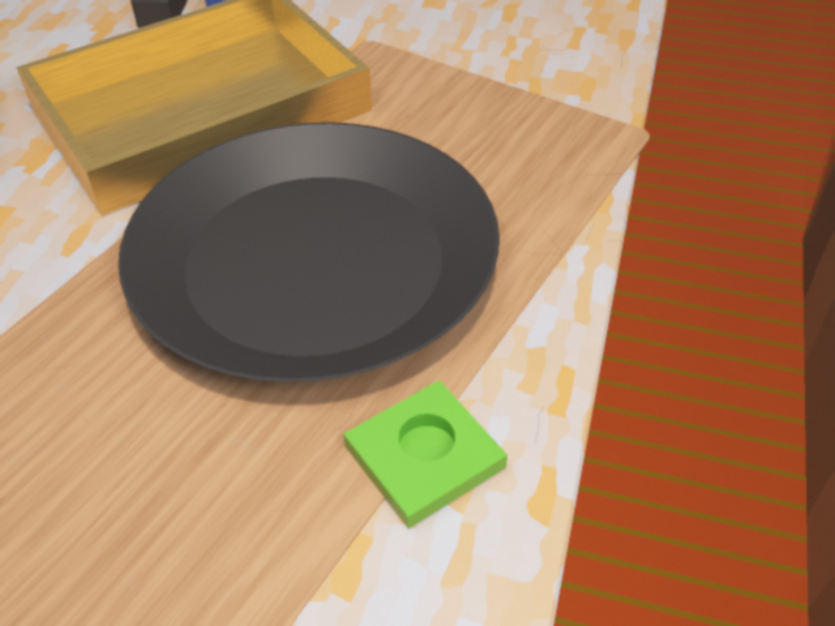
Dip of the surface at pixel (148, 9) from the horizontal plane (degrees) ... 90°
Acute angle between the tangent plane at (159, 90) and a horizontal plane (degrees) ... 0°
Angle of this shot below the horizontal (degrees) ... 47°
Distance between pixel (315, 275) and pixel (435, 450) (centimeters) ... 15 cm
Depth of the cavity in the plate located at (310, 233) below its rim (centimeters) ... 2 cm
